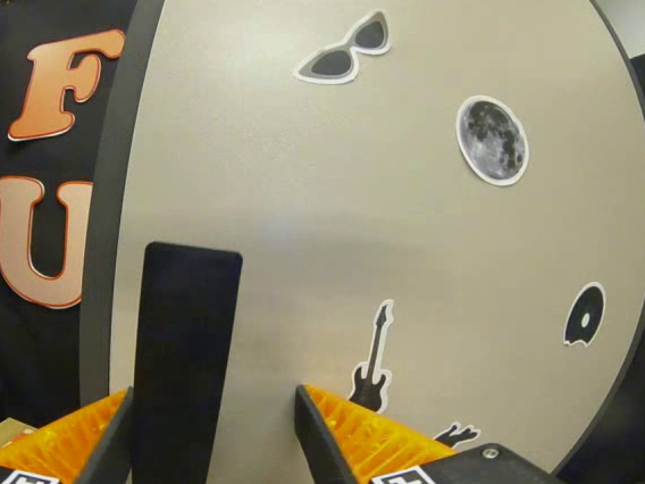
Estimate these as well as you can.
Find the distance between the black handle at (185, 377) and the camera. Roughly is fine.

0.12 metres

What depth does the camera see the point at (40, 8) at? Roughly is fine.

0.55 metres

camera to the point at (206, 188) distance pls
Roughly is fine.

0.13 metres

